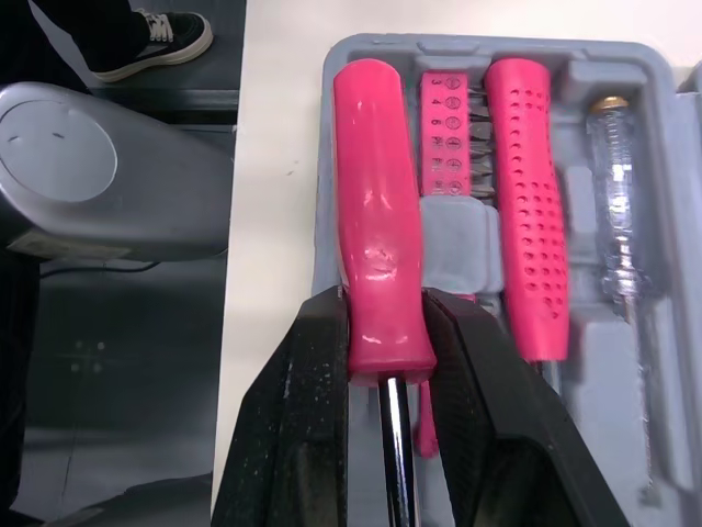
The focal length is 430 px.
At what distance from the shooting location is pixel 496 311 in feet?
0.45

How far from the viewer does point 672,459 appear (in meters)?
0.12

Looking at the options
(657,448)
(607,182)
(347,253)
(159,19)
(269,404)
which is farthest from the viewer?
(159,19)

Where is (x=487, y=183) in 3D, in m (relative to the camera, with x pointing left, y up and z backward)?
(-0.046, 0.028, -0.146)

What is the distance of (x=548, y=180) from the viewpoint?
14.0cm

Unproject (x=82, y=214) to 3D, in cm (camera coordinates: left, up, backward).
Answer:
(14.4, 2.8, -22.7)

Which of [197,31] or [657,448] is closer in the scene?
[657,448]

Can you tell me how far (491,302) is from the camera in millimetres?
137

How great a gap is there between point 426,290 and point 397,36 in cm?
9.7

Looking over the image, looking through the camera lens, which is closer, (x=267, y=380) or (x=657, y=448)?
(x=267, y=380)

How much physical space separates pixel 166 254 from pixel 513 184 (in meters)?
0.23

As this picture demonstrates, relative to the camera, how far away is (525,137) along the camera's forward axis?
142 millimetres

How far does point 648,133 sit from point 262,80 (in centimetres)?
13.9

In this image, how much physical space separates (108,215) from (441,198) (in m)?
0.19

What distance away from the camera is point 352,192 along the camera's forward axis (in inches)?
3.93

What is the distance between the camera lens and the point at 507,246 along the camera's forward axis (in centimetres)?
13.7

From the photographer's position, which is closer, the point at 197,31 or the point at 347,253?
the point at 347,253

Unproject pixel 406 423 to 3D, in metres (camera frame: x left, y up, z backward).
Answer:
(-0.010, -0.031, -0.084)

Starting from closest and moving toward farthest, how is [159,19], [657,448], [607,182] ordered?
[657,448] → [607,182] → [159,19]

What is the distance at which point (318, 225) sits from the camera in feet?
0.45

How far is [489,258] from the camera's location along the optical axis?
13.8 cm

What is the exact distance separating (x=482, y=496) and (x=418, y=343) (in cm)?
3.0
